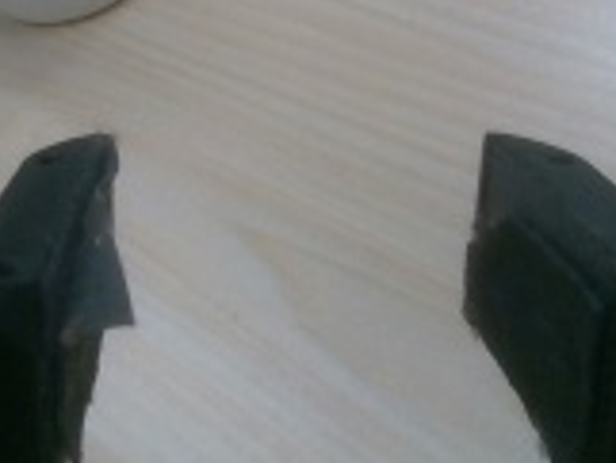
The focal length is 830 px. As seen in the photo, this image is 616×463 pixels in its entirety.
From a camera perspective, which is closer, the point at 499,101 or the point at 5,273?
the point at 5,273

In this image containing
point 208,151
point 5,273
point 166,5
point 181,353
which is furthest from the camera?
point 166,5

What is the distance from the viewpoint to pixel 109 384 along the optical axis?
21.3 cm

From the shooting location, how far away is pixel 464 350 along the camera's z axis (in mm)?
214

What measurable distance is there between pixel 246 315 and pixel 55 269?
150 mm

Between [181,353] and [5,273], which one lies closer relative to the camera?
[5,273]

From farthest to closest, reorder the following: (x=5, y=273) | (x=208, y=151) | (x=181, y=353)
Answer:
1. (x=208, y=151)
2. (x=181, y=353)
3. (x=5, y=273)

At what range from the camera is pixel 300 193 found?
0.24m

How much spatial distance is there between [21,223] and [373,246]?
6.30 inches

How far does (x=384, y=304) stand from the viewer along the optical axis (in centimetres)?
22.2

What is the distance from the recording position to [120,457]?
202 millimetres

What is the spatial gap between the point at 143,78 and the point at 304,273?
97mm

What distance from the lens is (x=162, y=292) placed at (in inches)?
8.97

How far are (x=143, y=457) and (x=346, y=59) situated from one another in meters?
0.14

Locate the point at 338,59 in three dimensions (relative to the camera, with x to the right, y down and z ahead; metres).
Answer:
(0.010, -0.058, 0.277)

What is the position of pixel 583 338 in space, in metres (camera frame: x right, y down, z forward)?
(0.025, 0.009, 0.080)

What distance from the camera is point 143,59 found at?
284 millimetres

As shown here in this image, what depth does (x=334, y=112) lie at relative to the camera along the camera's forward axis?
26.2cm

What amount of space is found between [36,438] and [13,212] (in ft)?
0.07

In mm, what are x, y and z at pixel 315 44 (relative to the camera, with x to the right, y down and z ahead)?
(2, -64, 282)

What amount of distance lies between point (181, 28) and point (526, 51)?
0.387 feet

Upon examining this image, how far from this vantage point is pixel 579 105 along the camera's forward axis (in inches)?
10.16

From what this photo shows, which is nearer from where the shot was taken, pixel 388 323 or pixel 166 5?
pixel 388 323
